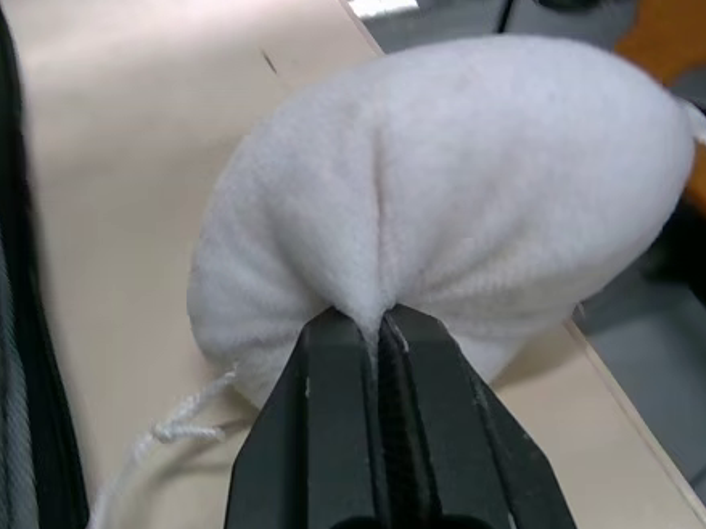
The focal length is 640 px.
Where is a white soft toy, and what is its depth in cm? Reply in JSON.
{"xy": [475, 182], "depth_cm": 9.4}
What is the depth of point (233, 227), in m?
0.104
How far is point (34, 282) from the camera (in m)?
0.151
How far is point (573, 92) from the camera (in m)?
0.100
